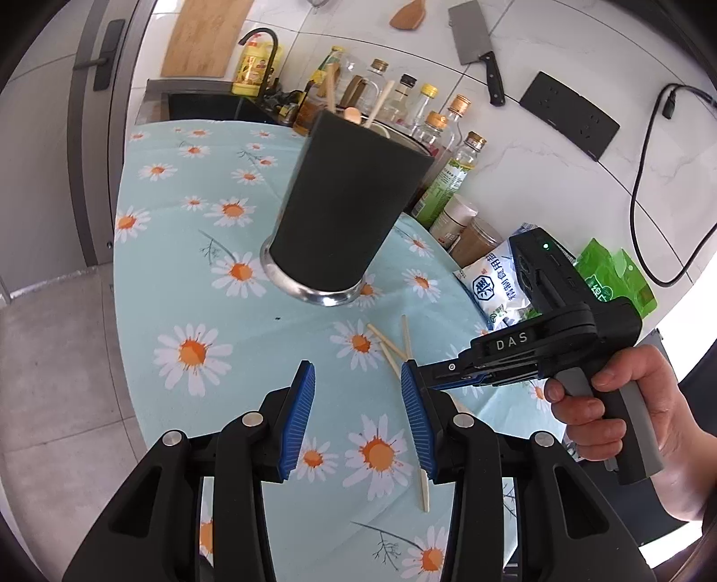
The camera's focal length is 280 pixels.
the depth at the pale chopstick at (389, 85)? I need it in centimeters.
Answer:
Approximately 19.9 cm.
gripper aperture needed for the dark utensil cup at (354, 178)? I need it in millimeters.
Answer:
Approximately 95 mm.
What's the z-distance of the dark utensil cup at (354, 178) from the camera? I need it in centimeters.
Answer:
Approximately 18.5 cm.
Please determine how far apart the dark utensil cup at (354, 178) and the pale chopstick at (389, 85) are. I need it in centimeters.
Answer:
Approximately 11.6 cm.
